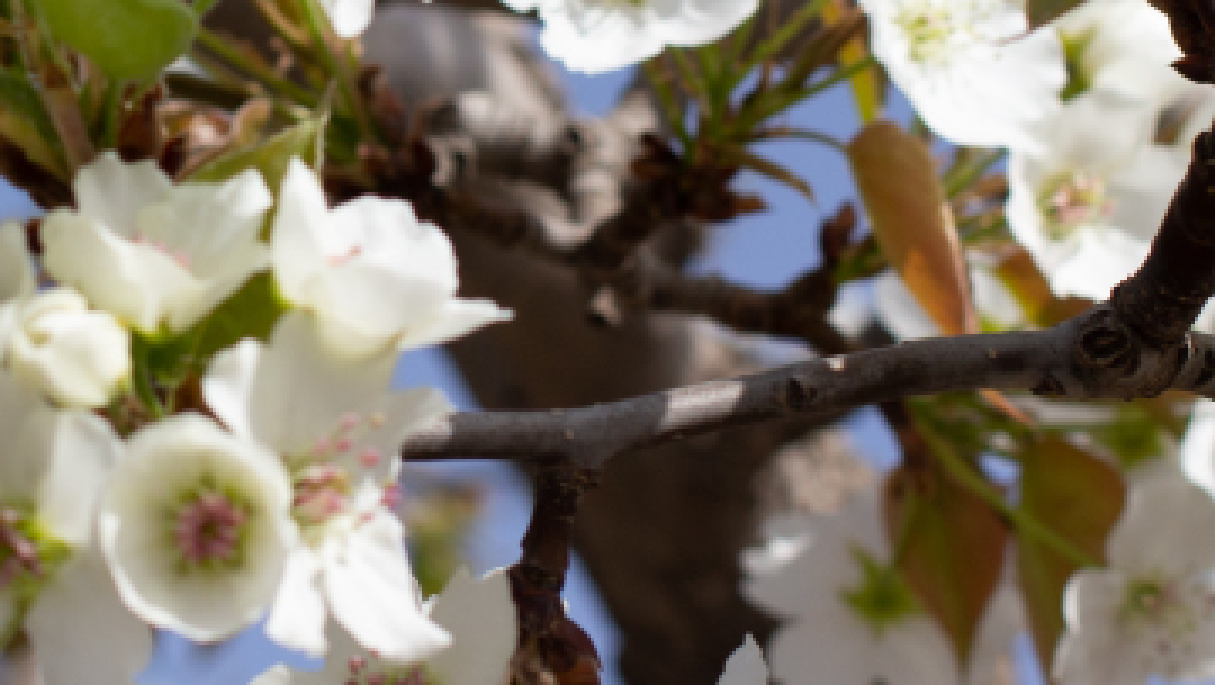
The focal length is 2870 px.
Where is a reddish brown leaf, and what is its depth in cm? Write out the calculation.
Pixel: (1058, 528)
Opposite edges: (1037, 663), (1074, 443)
Size in the image = √((1074 − 1037)² + (663 − 443)²) = 223 px
Physical size ≈ 2.9 cm
Distance from the camera = focal length × physical size / size in the image = 2870 × 2.9 / 223 = 37.3 cm
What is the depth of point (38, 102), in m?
0.298
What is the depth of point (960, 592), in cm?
38.2
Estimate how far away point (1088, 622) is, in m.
0.376
